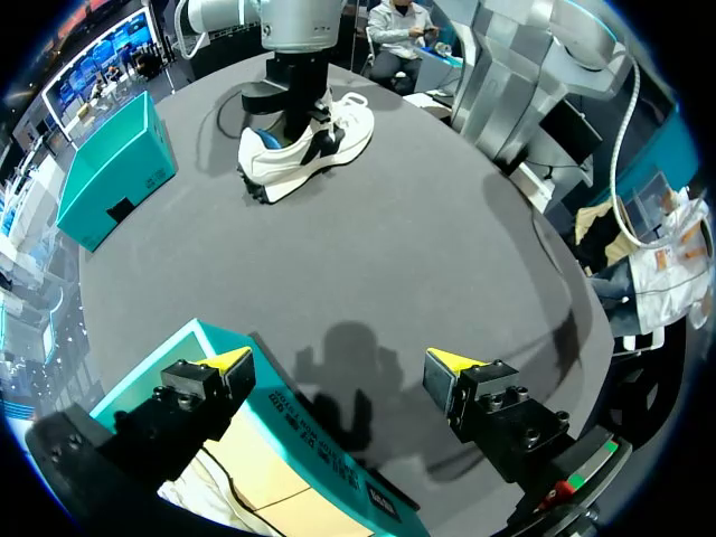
From the camera's point of view, which is nearer: the spot at pixel [235, 158] or the spot at pixel [540, 310]? Answer: The spot at pixel [540, 310].
Range to the spot at pixel [370, 163]? (in mm) No need to be exact. Answer: 412 mm.
What's the camera's distance to the spot at pixel [284, 138]? (in mm) No need to be exact. Answer: 339 mm.
Determine whether the spot at pixel [540, 345] is located at a distance greater than 200 mm from the camera. Yes or no? Answer: Yes.
